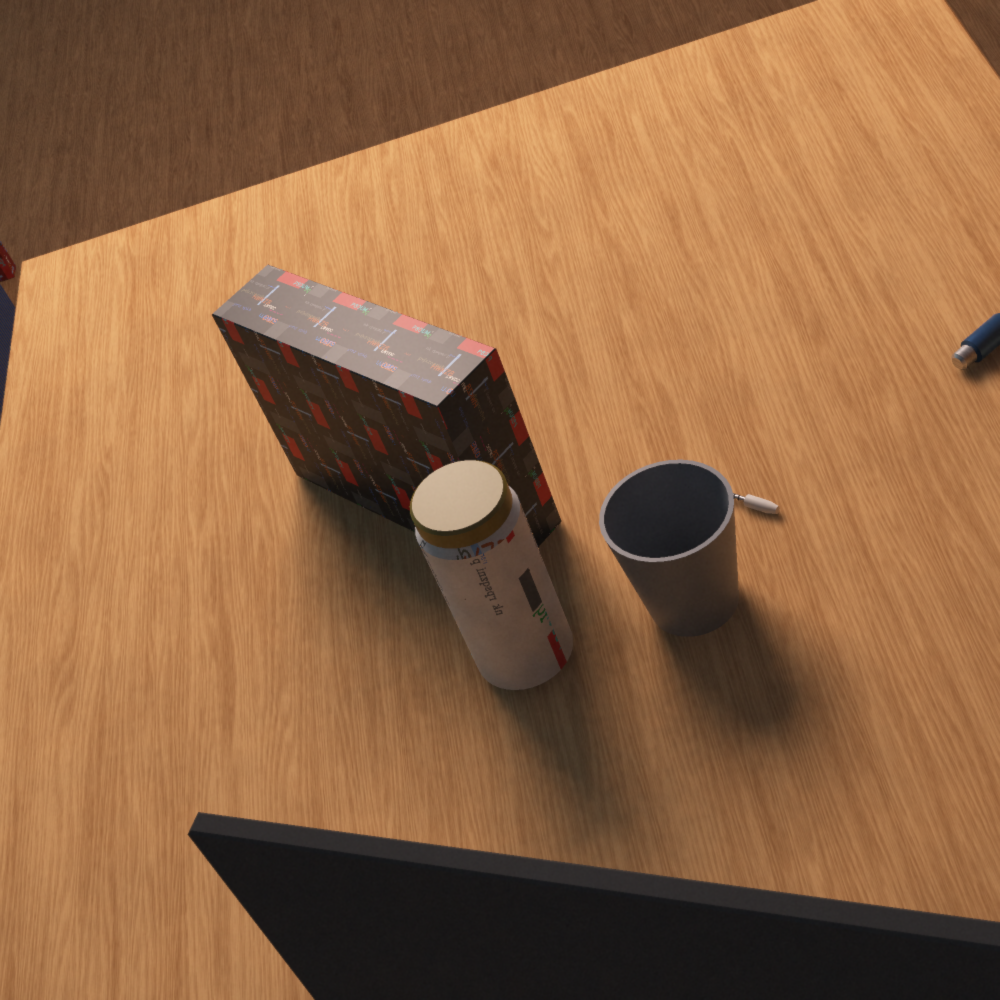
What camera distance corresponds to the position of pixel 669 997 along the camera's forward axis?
48.2cm

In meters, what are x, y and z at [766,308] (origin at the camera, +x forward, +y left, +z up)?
(1.206, -0.196, 0.141)

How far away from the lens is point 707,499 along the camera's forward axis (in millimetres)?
1007

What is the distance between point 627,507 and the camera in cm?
101.0

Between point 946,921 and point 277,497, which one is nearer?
point 946,921

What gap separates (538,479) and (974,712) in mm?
317

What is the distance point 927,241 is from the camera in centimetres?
120.6

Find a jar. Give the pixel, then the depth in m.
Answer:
(491, 574), 0.944 m

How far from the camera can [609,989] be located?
491 mm

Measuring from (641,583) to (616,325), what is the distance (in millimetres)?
317

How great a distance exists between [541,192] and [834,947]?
103.1 centimetres

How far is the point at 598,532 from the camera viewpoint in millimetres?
1100

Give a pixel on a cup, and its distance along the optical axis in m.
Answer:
(672, 526), 1.031 m

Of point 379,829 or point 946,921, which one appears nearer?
point 946,921

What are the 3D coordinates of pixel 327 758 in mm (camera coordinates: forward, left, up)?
(1032, 109, -163)

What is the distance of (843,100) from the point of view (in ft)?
4.443

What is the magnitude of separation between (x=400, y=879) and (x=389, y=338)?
60.4 centimetres

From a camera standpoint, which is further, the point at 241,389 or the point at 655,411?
the point at 241,389

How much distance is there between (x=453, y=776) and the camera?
0.995m
